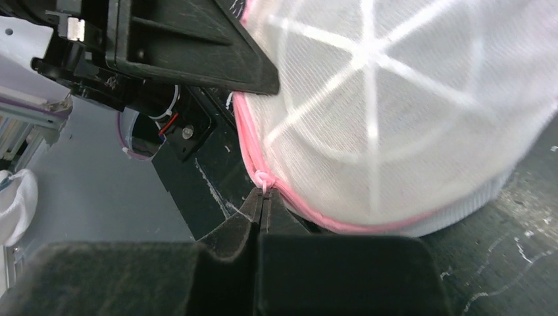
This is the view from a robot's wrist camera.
(1) What's the range from the camera to the bag at pixel [395, 111], in m?
Solution: 0.125
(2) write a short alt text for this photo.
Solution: a robot gripper holds the pink edge of a white mesh item above a dark, scuffed surface.
(3) What's the z-distance of pixel [174, 104] from the camera, in m?
Solution: 0.381
(4) Estimate how far from the lens pixel [233, 78] is. I need it in m.
Solution: 0.153
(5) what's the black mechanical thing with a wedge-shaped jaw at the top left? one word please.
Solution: gripper
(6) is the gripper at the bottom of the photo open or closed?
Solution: it looks closed, with its fingertips pinched together.
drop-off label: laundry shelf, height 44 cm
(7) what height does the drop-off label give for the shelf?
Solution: 44 cm
